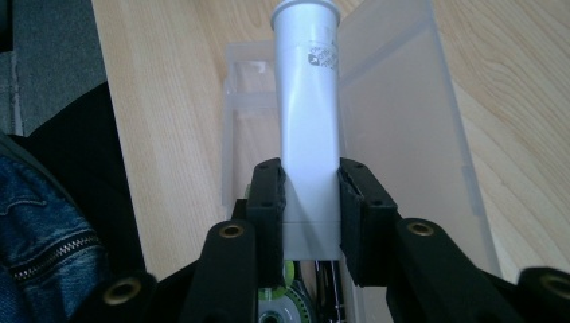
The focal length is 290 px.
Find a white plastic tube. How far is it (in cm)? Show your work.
Position in the image: (305, 19)
Edge pixels: (281, 129), (338, 129)
Apparent size = 338 − 281 = 57 px
Actual size ≈ 2.0 cm
Distance from the camera = focal length × actual size / apparent size = 290 × 2.0 / 57 = 10.2 cm
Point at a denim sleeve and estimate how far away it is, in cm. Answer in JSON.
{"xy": [54, 265], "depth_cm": 19.2}
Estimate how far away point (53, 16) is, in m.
1.06
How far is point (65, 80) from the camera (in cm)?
97.0
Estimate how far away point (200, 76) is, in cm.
22.2
